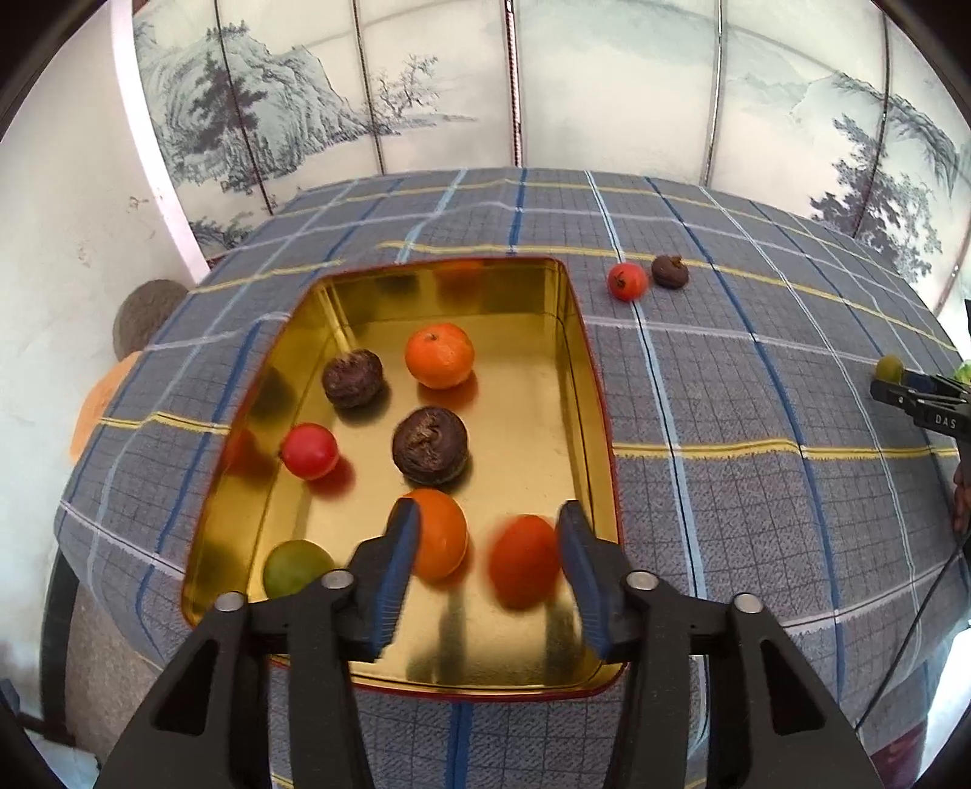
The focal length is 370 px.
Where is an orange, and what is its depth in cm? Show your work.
Position in the image: (440, 354)
Opposite edges: (407, 366), (472, 346)
Size in pixels = √((472 - 407)² + (366 - 346)²) = 68 px
Real size ≈ 3.9 cm
Depth = focal length · real size / size in pixels = 370 · 3.9 / 68 = 21.2 cm
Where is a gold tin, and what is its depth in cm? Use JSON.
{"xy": [531, 406], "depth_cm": 21.8}
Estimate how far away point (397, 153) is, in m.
0.921
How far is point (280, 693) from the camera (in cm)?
12.0
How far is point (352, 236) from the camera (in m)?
0.396
